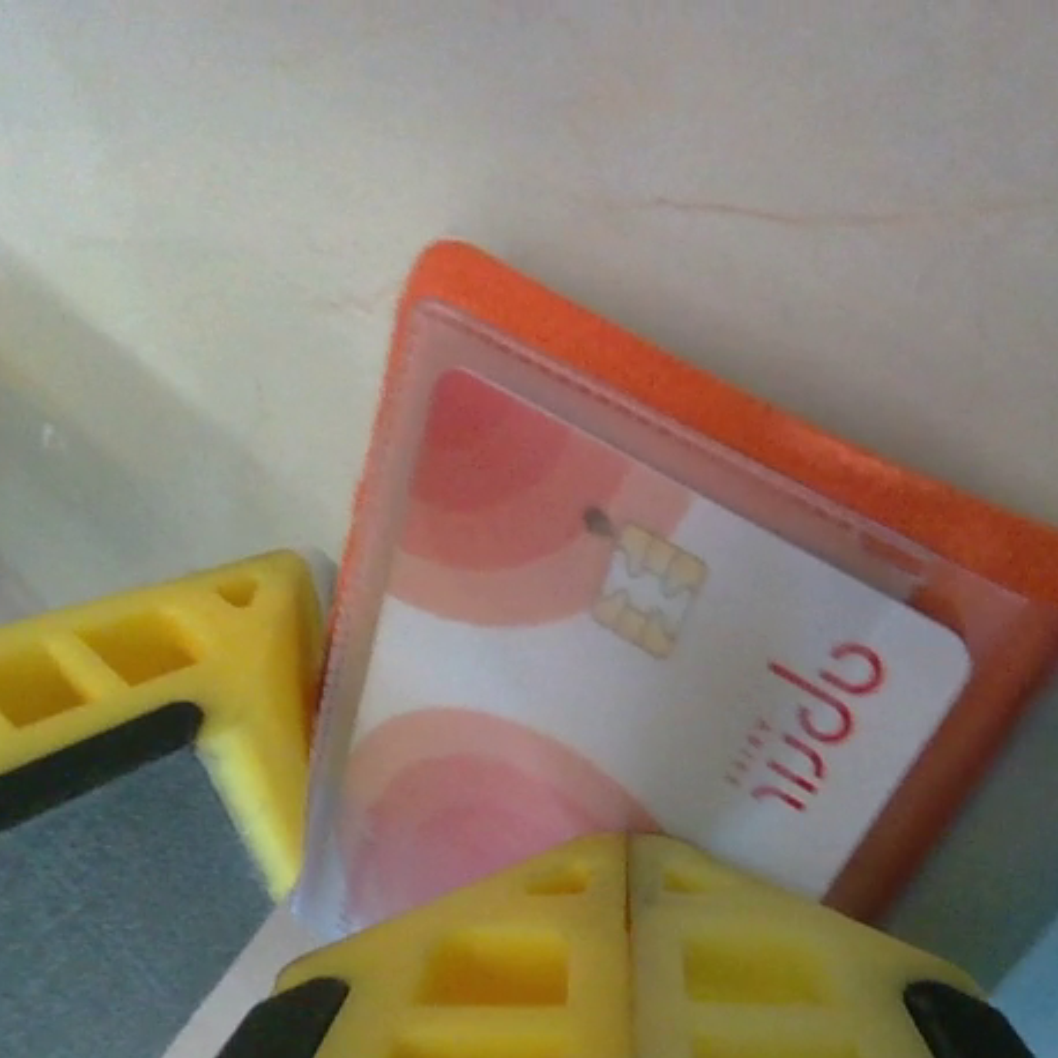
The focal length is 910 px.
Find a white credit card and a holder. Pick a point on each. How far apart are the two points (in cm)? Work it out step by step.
White credit card: at (666, 671), depth: about 8.6 cm
Holder: at (689, 416), depth: about 8.2 cm
Offset in the image plane: about 2.4 cm
Depth offset = 8.6 - 8.2 = 0.4 cm
Distance = sqrt(offset in the image plane^2 + depth offset^2) = sqrt(2.4^2 + 0.4^2) = 2.4 cm
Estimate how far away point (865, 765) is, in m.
0.081
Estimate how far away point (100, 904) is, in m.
0.085
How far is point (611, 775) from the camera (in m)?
0.093
